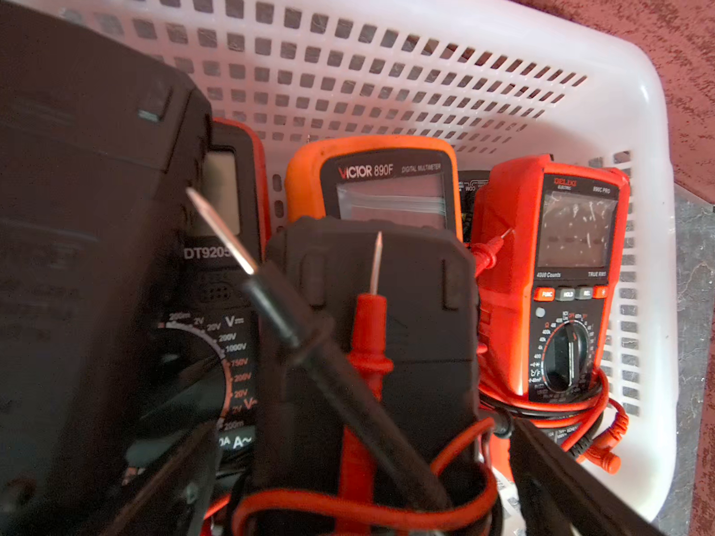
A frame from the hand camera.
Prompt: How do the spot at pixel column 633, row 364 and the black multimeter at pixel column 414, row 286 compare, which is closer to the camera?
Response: black multimeter at pixel column 414, row 286

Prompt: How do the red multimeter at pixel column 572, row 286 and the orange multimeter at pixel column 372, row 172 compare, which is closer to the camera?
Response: orange multimeter

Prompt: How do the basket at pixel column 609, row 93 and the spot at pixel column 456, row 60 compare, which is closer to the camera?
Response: spot at pixel column 456, row 60

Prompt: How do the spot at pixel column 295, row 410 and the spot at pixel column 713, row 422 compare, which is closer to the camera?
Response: spot at pixel column 295, row 410

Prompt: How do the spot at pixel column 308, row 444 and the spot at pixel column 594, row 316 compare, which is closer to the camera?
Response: spot at pixel column 308, row 444

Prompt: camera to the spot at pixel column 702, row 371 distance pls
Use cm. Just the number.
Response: 40

